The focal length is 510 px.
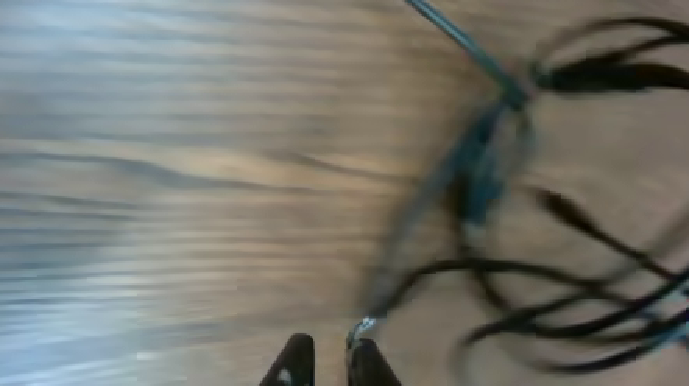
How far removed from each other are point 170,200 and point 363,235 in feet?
0.316

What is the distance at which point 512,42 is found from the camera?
0.854 feet

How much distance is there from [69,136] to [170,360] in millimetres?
98

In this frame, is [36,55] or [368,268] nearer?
[36,55]

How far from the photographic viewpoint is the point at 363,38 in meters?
0.207

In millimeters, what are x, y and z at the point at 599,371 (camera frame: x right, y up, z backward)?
(237, -166, -474)

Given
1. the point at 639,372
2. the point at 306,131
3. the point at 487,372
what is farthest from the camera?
the point at 639,372

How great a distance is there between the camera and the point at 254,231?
20.6cm

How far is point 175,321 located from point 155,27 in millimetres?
111

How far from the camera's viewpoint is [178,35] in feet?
0.539

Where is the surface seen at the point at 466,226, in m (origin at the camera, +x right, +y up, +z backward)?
(0.069, -0.019, -0.287)

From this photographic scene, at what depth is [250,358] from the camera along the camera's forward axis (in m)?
0.227

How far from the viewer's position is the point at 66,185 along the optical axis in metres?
0.159

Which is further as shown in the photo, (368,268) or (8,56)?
(368,268)

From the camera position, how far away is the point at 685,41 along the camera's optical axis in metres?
0.370

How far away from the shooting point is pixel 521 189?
0.307 meters

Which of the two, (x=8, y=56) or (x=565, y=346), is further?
(x=565, y=346)

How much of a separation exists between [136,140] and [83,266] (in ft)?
0.154

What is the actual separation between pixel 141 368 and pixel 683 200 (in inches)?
18.68

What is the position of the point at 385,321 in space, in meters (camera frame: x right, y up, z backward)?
(0.022, -0.069, -0.273)

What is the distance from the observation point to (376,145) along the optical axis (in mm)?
229

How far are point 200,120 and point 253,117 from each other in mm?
21

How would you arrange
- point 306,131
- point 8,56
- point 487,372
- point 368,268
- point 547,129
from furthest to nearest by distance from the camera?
1. point 487,372
2. point 547,129
3. point 368,268
4. point 306,131
5. point 8,56
